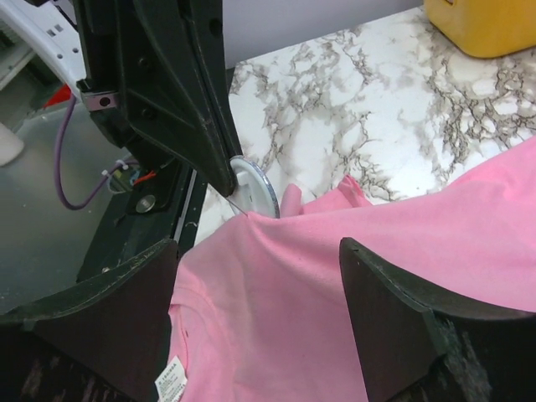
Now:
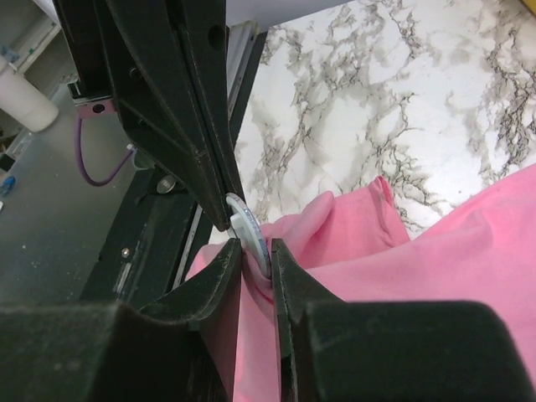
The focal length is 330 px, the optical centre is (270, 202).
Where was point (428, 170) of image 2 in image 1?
[389, 173]
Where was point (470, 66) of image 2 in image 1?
[414, 88]
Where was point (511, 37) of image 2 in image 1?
[443, 65]
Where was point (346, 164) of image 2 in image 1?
[317, 173]
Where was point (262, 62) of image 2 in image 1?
[232, 92]
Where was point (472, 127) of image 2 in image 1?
[422, 136]
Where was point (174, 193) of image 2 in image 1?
[154, 212]
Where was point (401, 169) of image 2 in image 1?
[366, 174]
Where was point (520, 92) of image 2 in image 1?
[456, 107]
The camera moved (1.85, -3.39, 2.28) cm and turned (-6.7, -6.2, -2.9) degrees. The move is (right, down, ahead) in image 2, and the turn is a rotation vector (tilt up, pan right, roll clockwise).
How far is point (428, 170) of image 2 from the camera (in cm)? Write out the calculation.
Same point in image 1: (389, 173)
Lens distortion: small
Without the rotation = (389, 173) rotated by (6.7, 6.2, 2.9) degrees = (436, 139)
Disparity in y = 139 − 170 = -31 px
Pixels from centre = 139 − 202 = -63 px
Depth = (focal length × move down − pixels from centre × move ahead) / disparity = (330 × (-3.39) − (-63) × 2.28) / (-31) = (-1118.7 − (-143.64)) / (-31) = -975.06 / (-31) = 31.5 cm
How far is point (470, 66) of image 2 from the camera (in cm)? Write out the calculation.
Same point in image 1: (414, 88)
Lens distortion: small
Without the rotation = (414, 88) rotated by (6.7, 6.2, 2.9) degrees = (475, 44)
Disparity in y = 44 − 66 = -22 px
Pixels from centre = 44 − 202 = -158 px
Depth = (focal length × move down − pixels from centre × move ahead) / disparity = (330 × (-3.39) − (-158) × 2.28) / (-22) = (-1118.7 − (-360.24)) / (-22) = -758.46 / (-22) = 34.5 cm
